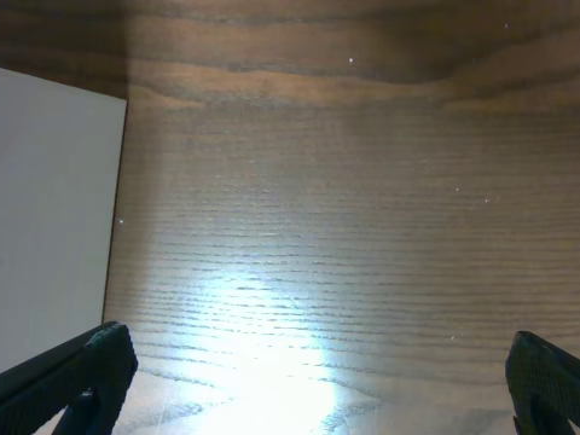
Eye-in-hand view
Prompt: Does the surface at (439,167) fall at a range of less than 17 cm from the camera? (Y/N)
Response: N

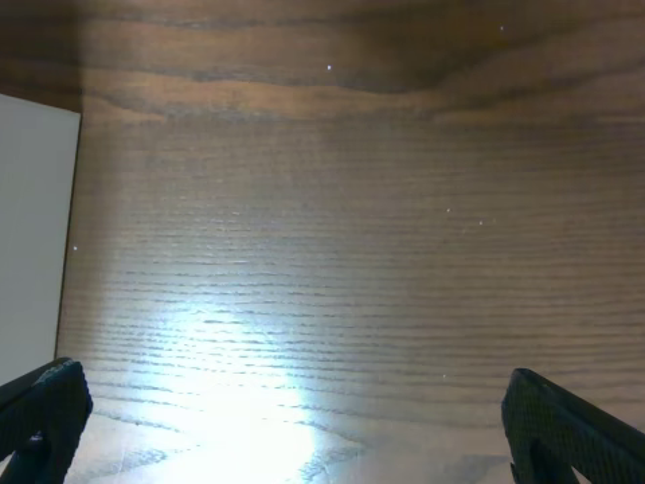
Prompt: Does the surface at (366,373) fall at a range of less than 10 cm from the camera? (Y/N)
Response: N

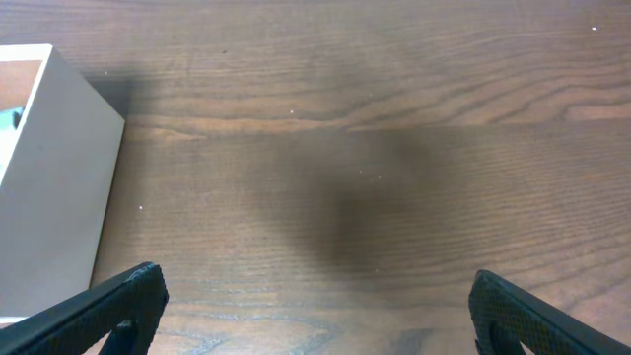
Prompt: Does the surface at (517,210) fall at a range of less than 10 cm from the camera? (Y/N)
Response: N

